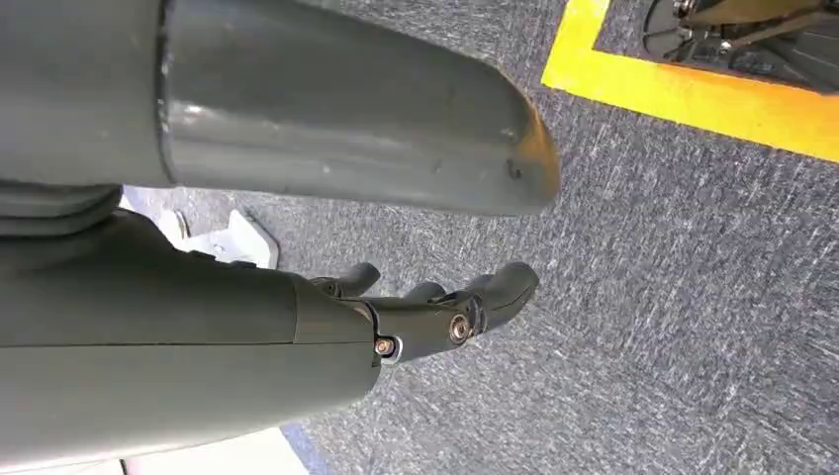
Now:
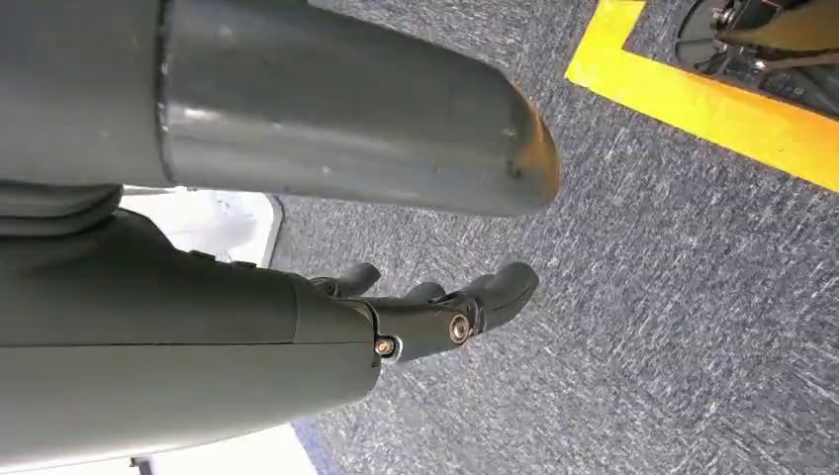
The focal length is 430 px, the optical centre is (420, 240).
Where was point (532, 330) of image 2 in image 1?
[540, 334]
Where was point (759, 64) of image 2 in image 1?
[725, 45]
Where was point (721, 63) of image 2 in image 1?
[689, 50]
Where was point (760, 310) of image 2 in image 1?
[764, 284]
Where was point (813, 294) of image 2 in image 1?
[814, 261]
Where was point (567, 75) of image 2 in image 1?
[543, 81]
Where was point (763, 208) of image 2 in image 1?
[750, 183]
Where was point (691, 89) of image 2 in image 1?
[663, 78]
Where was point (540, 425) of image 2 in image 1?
[561, 432]
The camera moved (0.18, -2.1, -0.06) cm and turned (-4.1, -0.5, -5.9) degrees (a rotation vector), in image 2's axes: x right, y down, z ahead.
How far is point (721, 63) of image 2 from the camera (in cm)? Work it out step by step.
Match in image 1: (689, 50)
Lens distortion: small
Corrected for the turn = (689, 50) rotated by (4.1, 0.5, 5.9) degrees = (724, 41)
Shift in y = 41 − 63 = -22 px
Pixels from centre = 41 − 240 = -199 px
Depth = (focal length × move down − pixels from centre × move ahead) ÷ shift = (430 × (-2.1) − (-199) × (-0.06)) ÷ (-22) = (-903 − 11.94) ÷ (-22) = -914.94 ÷ (-22) = 41.6 cm
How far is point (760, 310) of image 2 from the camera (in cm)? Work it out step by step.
Match in image 1: (764, 284)
Lens distortion: small
Corrected for the turn = (764, 284) rotated by (4.1, 0.5, 5.9) degrees = (763, 289)
Shift in y = 289 − 310 = -21 px
Pixels from centre = 289 − 240 = 49 px
Depth = (focal length × move down − pixels from centre × move ahead) ÷ shift = (430 × (-2.1) − 49 × (-0.06)) ÷ (-21) = (-903 − (-2.94)) ÷ (-21) = -900.06 ÷ (-21) = 42.9 cm
